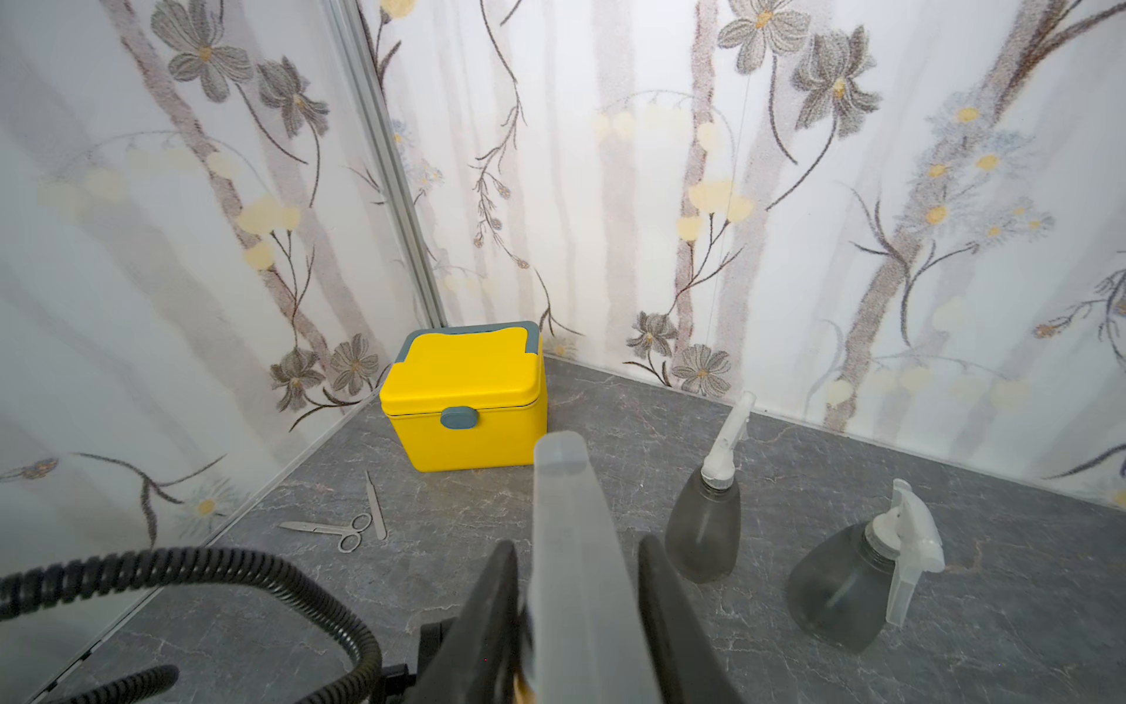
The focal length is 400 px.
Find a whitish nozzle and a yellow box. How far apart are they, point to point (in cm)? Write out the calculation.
Whitish nozzle: pixel (717, 473), depth ≈ 38.6 cm
Yellow box: pixel (463, 397), depth ≈ 52.2 cm
Difference across the image ≈ 28.7 cm
Depth difference = 52.2 - 38.6 = 13.6 cm
Total distance = sqrt(difference across the image^2 + depth difference^2) = sqrt(28.7^2 + 13.6^2) = 31.8 cm
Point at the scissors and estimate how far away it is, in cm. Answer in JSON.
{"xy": [349, 531], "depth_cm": 54.9}
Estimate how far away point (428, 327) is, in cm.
89.9
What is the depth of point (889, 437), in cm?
60.0
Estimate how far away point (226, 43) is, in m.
0.505
